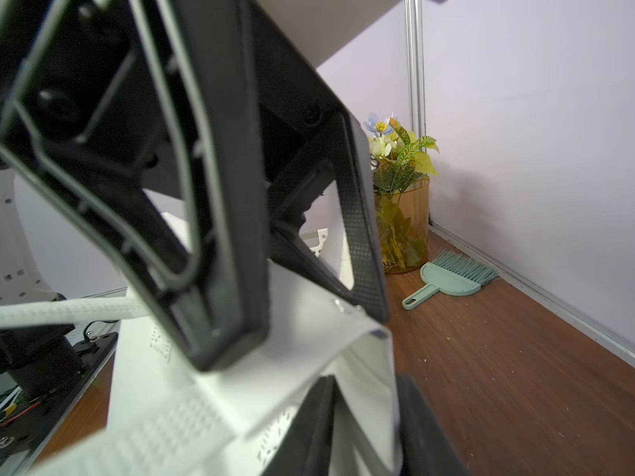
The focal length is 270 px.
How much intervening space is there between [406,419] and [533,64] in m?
0.488

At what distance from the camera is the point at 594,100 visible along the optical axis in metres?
0.284

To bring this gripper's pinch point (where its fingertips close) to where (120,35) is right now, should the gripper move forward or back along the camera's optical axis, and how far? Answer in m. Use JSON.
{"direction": "back", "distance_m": 0.027}

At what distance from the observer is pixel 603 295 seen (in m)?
0.324

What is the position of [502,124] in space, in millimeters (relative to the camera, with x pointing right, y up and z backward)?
(318, 182, -423)

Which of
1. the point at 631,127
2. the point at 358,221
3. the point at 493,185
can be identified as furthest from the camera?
the point at 493,185

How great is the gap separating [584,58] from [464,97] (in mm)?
219

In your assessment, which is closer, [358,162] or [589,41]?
[358,162]

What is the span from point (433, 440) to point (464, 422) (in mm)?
294

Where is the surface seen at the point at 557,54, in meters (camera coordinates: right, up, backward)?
(0.314, 0.226, -0.314)

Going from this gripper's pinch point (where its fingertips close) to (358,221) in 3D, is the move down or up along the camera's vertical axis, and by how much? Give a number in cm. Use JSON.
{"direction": "up", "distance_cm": 5.7}

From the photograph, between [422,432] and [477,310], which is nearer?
[422,432]

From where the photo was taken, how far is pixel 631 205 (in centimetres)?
27.1

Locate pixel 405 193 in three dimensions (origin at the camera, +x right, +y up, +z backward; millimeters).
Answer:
(161, 74, -463)

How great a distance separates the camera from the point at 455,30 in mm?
480

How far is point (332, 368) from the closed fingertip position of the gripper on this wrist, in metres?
0.017

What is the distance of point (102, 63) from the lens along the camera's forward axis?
2.76 inches

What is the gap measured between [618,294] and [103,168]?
514mm

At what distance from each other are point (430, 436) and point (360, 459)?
22 millimetres

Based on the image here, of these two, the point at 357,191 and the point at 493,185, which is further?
the point at 493,185

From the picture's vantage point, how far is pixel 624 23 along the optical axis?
24.1cm

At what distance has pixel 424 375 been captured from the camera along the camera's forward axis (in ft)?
1.130

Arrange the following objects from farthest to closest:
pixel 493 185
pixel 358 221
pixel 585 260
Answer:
pixel 493 185
pixel 585 260
pixel 358 221

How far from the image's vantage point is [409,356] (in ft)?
1.245

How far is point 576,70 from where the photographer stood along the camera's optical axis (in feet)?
0.970

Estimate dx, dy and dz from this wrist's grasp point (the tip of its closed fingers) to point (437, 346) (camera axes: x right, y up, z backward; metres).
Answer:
(0.169, -0.101, -0.287)

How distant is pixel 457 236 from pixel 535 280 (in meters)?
0.209
